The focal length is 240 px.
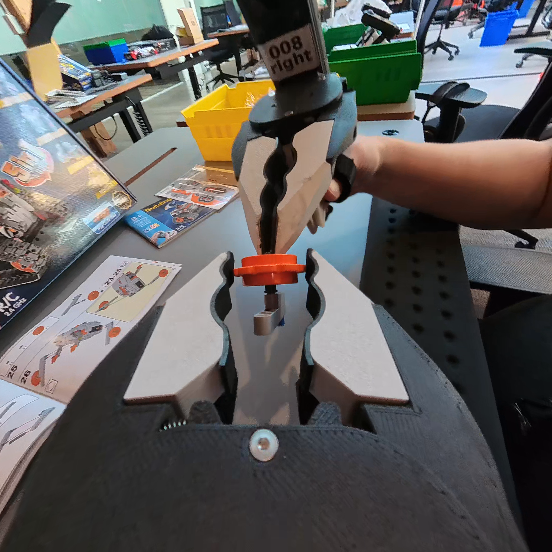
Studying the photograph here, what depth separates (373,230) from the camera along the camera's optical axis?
0.308m

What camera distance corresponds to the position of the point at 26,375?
23.9cm

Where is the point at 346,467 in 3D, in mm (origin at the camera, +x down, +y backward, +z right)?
(37, -47, 14)

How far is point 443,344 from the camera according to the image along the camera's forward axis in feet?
0.661

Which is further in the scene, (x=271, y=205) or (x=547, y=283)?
(x=547, y=283)

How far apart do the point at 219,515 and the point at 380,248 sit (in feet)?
0.930

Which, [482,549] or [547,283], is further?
[547,283]

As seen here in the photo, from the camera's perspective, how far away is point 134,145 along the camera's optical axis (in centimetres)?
69.1

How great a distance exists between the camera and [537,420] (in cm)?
16.6

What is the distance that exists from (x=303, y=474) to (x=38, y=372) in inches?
12.35

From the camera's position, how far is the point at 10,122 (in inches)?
11.56

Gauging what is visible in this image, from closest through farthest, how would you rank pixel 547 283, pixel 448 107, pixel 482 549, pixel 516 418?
1. pixel 482 549
2. pixel 516 418
3. pixel 547 283
4. pixel 448 107

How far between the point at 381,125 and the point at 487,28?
577.2 centimetres

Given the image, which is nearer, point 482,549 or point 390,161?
point 482,549

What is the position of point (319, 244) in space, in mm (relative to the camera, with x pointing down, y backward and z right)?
(-44, -329, 58)

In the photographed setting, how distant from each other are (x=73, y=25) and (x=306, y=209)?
549.5 cm

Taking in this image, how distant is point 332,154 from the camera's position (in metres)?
0.144

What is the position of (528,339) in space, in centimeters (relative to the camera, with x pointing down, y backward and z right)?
(5.3, -21.1, 21.4)

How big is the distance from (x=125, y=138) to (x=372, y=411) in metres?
3.945

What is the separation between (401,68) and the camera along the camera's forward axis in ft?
2.035

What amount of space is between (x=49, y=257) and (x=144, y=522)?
384 millimetres

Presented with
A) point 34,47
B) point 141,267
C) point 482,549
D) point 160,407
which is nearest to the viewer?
point 482,549

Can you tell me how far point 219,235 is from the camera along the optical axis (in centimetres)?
36.7
